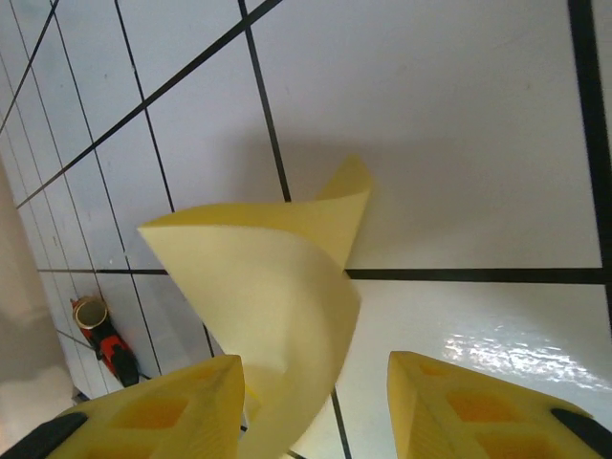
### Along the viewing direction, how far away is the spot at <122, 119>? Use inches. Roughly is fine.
9 in

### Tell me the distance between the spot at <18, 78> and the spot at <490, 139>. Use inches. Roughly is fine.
19 in

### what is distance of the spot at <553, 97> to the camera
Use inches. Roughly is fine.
3 in

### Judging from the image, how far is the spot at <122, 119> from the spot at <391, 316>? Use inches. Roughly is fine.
8 in

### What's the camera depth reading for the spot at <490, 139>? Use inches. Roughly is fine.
4 in

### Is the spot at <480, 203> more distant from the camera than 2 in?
yes

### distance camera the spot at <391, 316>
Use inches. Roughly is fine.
5 in

